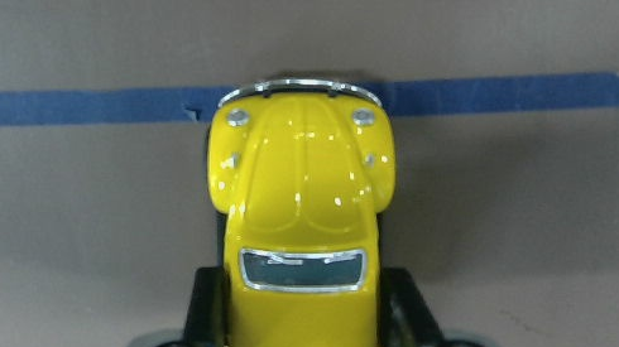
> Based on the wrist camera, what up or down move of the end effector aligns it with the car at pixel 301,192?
0.036 m up
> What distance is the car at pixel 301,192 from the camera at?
0.140 m
